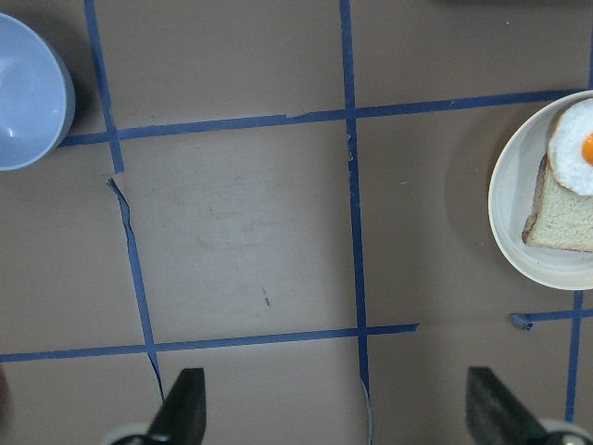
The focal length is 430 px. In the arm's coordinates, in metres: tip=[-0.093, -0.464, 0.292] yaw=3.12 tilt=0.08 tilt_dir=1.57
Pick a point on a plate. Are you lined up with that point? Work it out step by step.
Plate: at (561, 269)
Where the gripper would land: (312, 225)
Offset right in the image ≈ 0.262 m
Offset up in the image ≈ -0.051 m
Image right, in the arm's axes = (cos(yaw), sin(yaw)) = (cos(3.12), sin(3.12)) = (-1.000, 0.022)
Image up, in the arm's axes = (-sin(yaw), cos(yaw)) = (-0.022, -1.000)
Move = offset right × image right + offset up × image up = 0.262 × (-1.000, 0.022) + (-0.051) × (-0.022, -1.000) = (-0.261, 0.057) m
New position = tip + move = (-0.093, -0.464) + (-0.261, 0.057) = (-0.354, -0.407) m
Length of the move = √((-0.261)² + 0.057²) = 0.267 m
Lined up (within 0.02 m)? 0.267 ≥ 0.02, so no
